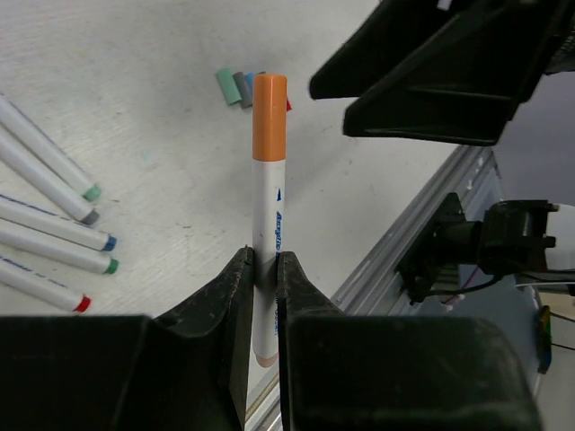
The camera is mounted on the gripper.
Query: Is the spot at pixel (218, 344) or is the spot at pixel (109, 175) the farther one from the camera?
Result: The spot at pixel (109, 175)
Query: Is the spot at pixel (70, 99) or is the spot at pixel (186, 135) the farther one from the camera?
Result: The spot at pixel (186, 135)
Query: Is the spot at pixel (303, 290) or is the spot at pixel (33, 271) the farther one from the camera?
Result: The spot at pixel (33, 271)
Query: Estimate, in the real 3D scene, the distance from the spot at pixel (186, 135) to the spot at pixel (70, 99).
Result: 3.3 inches
Query: Give me the range from the camera to the spot at pixel (75, 156).
Result: 9.3 inches
Query: Give the 3D distance separating the spot at pixel (109, 175) and the spot at pixel (33, 271).
Result: 3.1 inches
